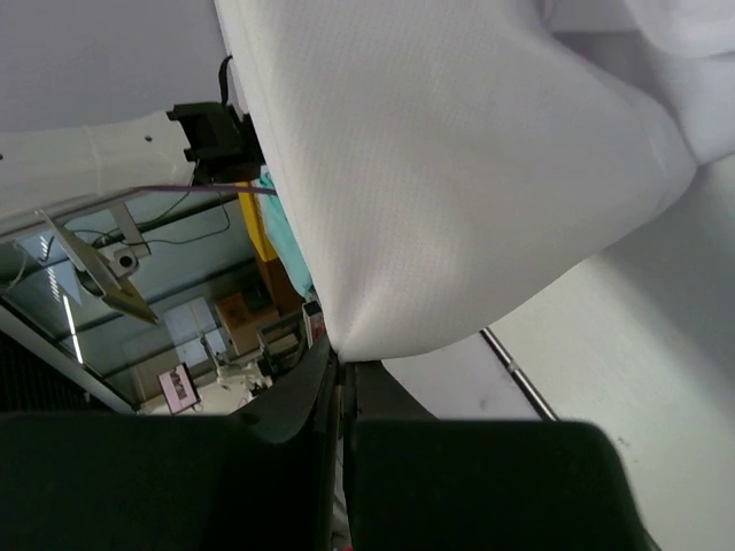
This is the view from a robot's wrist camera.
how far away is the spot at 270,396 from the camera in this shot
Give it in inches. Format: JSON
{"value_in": 3.3}
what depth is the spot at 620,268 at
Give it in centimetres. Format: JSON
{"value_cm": 21.4}
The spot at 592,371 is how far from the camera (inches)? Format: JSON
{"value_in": 10.3}
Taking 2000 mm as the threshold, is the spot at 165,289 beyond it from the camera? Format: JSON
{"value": true}
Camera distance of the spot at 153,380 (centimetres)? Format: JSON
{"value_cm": 458.8}
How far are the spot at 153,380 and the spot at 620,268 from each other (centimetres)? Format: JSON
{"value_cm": 505.5}
